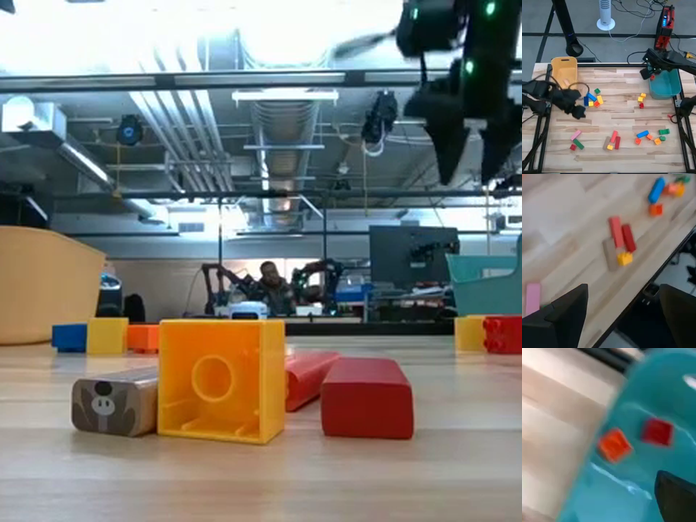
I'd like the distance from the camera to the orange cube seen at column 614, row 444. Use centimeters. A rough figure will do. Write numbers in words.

thirty centimetres

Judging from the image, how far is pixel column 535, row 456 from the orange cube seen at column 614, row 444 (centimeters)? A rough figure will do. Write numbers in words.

ten centimetres

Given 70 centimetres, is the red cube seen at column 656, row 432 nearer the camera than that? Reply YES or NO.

YES

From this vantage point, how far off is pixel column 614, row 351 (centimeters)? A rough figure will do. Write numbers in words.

thirty-two centimetres

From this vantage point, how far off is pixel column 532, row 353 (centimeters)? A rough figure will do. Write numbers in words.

thirty centimetres

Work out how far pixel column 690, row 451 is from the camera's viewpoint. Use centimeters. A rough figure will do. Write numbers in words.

thirty-four centimetres

